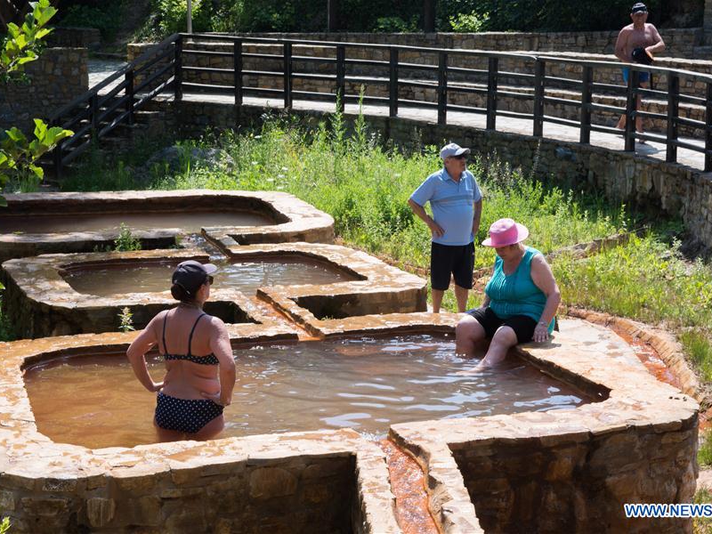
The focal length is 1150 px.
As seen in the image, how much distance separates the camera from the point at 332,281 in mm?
10025

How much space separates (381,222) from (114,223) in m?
3.04

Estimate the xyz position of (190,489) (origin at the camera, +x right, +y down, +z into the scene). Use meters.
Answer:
(-0.79, 1.06, 5.46)

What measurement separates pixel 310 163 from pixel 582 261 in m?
5.16

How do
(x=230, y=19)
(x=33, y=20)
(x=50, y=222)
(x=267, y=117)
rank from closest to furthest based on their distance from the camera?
1. (x=33, y=20)
2. (x=50, y=222)
3. (x=267, y=117)
4. (x=230, y=19)

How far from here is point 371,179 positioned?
47.6 ft

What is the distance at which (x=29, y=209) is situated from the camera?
12.9 m

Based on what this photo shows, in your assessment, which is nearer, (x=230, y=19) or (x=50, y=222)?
(x=50, y=222)

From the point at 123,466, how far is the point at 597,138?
38.6ft

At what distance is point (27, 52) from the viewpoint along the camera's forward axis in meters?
3.79

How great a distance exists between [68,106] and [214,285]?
9.64 metres

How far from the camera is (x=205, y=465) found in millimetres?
5450

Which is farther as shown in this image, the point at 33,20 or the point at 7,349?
the point at 7,349

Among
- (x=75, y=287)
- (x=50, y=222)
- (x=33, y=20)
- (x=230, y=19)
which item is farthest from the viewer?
(x=230, y=19)

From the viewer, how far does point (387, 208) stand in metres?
13.6

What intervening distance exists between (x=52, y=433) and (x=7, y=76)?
2.76 m

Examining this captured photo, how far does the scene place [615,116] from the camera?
1774 centimetres

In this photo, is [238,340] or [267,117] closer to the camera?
[238,340]

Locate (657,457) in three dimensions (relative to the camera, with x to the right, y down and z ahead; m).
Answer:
(1.62, 1.03, 6.16)

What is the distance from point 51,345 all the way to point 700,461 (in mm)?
4372

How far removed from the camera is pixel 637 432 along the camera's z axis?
19.8 feet

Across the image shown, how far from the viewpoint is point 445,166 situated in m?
9.51

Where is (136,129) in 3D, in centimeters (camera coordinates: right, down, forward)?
(-382, -239, 1995)
